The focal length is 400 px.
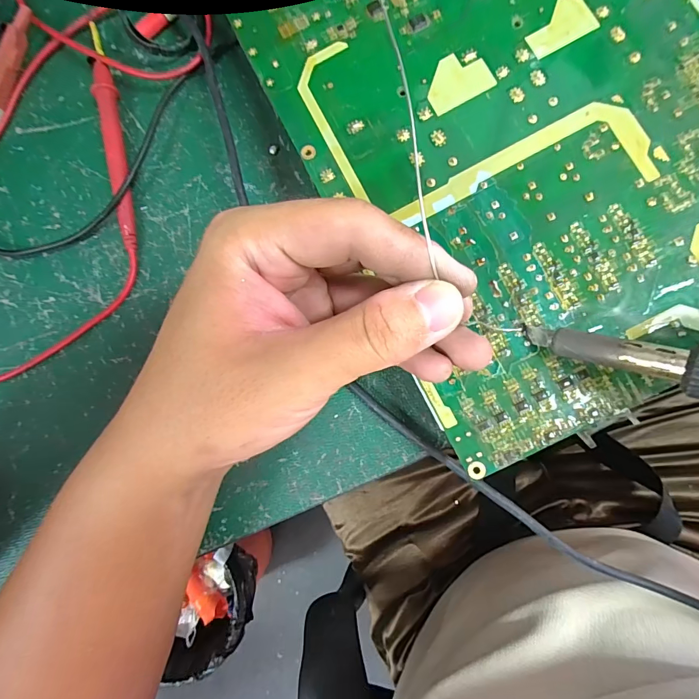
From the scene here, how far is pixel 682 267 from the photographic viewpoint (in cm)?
17.7

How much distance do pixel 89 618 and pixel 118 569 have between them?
2.4 centimetres

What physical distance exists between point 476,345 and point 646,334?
90 millimetres

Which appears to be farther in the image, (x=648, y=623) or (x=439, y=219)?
(x=648, y=623)

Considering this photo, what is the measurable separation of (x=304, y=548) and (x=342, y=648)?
0.71m

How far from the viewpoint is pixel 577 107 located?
18.9cm

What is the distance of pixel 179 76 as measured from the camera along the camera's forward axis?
250mm

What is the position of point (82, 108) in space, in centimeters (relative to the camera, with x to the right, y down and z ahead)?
(-17.6, -15.9, 26.6)

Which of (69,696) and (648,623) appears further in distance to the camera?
(648,623)

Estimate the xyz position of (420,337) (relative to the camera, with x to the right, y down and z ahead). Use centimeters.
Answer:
(2.3, -0.4, 12.7)

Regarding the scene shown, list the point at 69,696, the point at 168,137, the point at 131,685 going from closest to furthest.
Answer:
1. the point at 69,696
2. the point at 131,685
3. the point at 168,137

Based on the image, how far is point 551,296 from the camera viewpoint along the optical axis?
0.18 metres

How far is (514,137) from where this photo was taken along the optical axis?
0.19m

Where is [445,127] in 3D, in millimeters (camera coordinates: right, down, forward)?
(47, -108, 196)

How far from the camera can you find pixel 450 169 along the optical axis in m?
0.19

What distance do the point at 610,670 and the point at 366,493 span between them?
0.22 m

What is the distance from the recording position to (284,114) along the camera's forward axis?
0.21m

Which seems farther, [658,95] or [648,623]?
[648,623]

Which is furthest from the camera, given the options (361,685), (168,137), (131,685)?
(361,685)

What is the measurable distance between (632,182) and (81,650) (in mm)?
308

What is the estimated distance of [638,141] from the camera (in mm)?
184

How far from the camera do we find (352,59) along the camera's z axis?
20.5 centimetres

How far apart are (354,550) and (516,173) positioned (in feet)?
1.28
